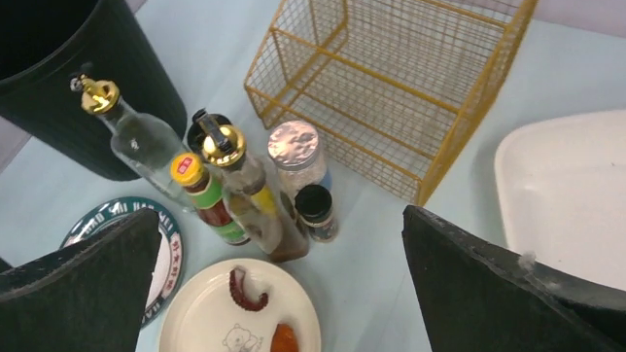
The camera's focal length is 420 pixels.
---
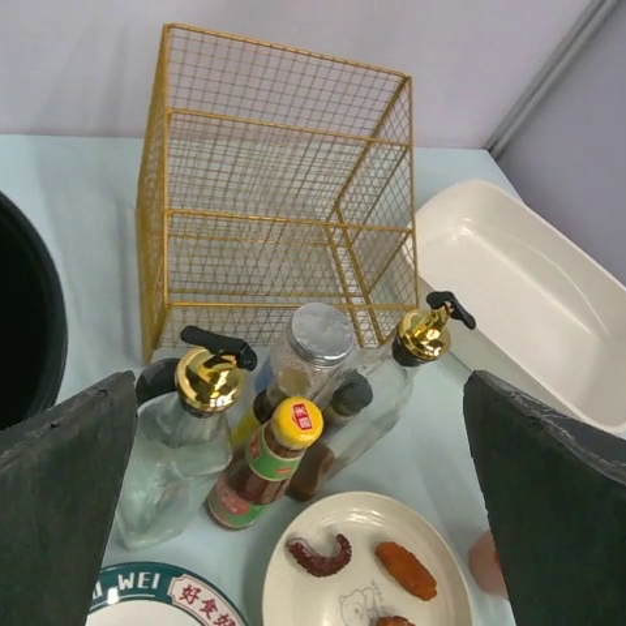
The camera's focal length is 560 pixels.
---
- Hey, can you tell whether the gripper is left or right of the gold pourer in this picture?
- Left
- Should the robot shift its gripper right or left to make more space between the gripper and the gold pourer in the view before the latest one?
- Right
